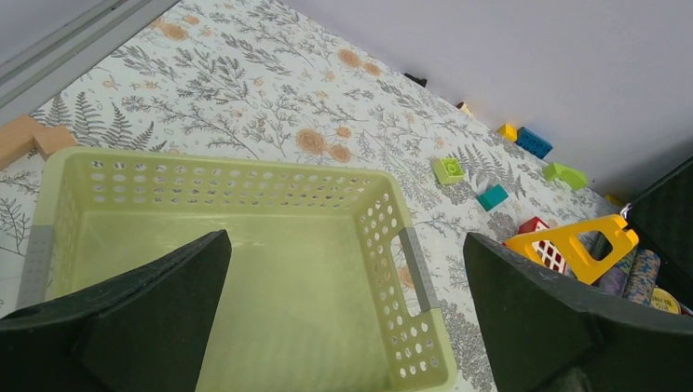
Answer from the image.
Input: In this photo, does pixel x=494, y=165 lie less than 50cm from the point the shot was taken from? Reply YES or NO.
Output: NO
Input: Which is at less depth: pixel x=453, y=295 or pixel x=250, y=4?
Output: pixel x=453, y=295
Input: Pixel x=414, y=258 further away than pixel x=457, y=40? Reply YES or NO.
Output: NO
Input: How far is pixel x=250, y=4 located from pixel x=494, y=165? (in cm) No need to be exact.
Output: 46
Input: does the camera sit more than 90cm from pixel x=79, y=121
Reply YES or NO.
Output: NO
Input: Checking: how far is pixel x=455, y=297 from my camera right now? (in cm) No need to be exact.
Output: 47
